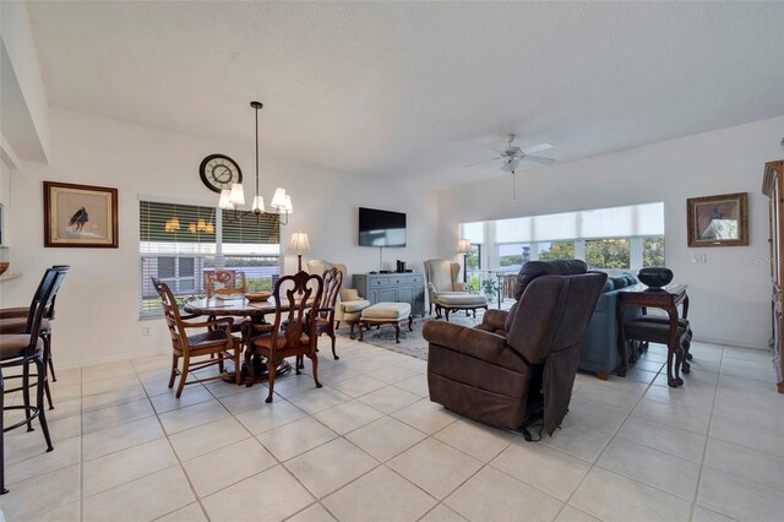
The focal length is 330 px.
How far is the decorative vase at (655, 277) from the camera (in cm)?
309.6
